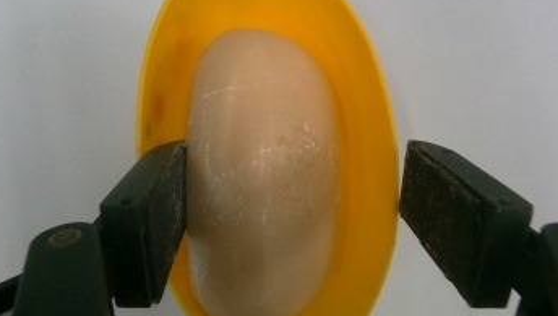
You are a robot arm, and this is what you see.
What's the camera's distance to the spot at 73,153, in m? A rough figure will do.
0.15 metres.

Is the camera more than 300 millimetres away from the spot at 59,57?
Nope.

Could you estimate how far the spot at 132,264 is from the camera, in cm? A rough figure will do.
7 centimetres.

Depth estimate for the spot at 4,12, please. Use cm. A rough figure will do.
14 centimetres.

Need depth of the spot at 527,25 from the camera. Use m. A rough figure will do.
0.18 metres.

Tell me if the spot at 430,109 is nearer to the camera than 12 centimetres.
Nope.

